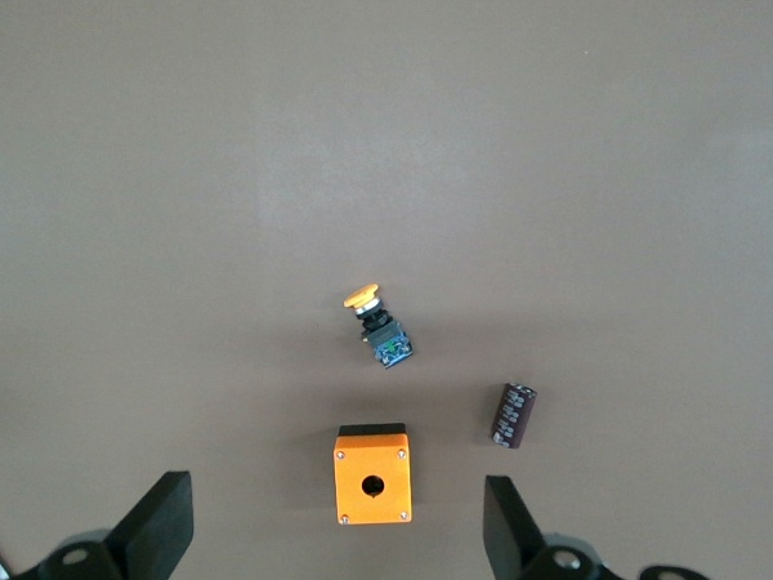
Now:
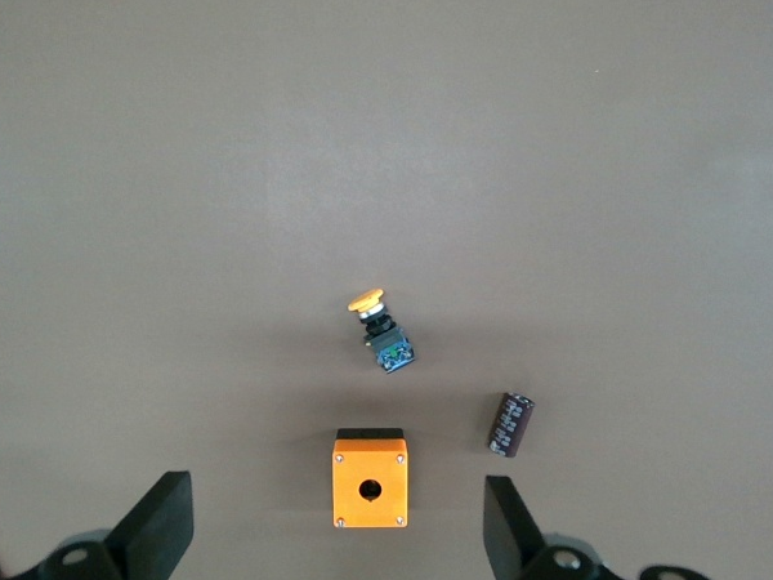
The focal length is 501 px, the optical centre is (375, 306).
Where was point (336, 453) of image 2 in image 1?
[338, 450]
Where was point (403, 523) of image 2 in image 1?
[408, 518]
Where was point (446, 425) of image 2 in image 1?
[448, 419]
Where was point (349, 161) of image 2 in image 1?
[339, 157]
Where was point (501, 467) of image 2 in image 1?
[505, 459]
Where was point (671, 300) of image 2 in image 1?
[673, 283]
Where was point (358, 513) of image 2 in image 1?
[362, 509]
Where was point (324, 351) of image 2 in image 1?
[322, 348]
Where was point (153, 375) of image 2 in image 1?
[155, 379]
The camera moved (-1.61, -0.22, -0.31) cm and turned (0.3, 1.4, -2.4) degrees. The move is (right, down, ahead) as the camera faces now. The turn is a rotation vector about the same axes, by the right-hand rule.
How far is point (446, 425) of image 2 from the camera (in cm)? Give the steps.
Match in image 1: (448, 419)
Lens distortion: small
With the camera's turn undone = (448, 419) rotated by (-0.3, -1.4, 2.4) degrees = (431, 424)
Shift in x = 431 − 446 = -15 px
Pixels from centre = 431 − 375 = 56 px
Depth = (focal length × move right − pixels from centre × move ahead) ÷ shift = (501 × (-1.61) − 56 × (-0.31)) ÷ (-15) = (-806.61 − (-17.36)) ÷ (-15) = -789.25 ÷ (-15) = 52.6 cm
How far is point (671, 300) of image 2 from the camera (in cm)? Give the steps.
Match in image 1: (673, 283)
Lens distortion: small
With the camera's turn undone = (673, 283) rotated by (-0.3, -1.4, 2.4) degrees = (657, 298)
Shift in x = 657 − 671 = -14 px
Pixels from centre = 657 − 375 = 282 px
Depth = (focal length × move right − pixels from centre × move ahead) ÷ shift = (501 × (-1.61) − 282 × (-0.31)) ÷ (-14) = (-806.61 − (-87.42)) ÷ (-14) = -719.19 ÷ (-14) = 51.4 cm
